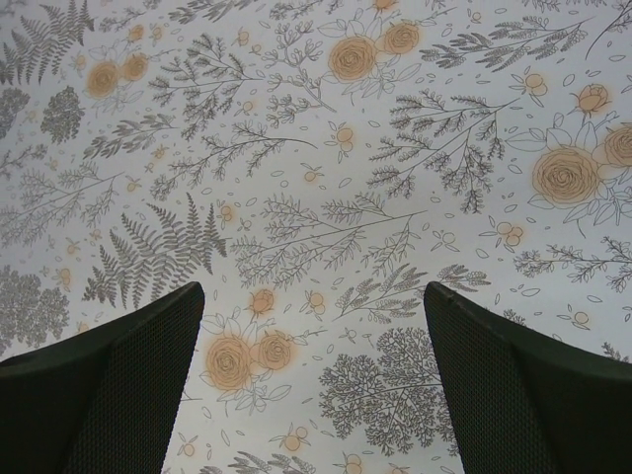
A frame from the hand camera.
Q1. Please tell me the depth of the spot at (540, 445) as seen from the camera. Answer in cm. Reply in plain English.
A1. The z-distance from the camera to the spot at (540, 445) is 7.2 cm.

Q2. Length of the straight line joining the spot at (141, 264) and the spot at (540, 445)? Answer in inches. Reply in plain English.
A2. Straight-line distance, the spot at (141, 264) to the spot at (540, 445): 13.3 in.

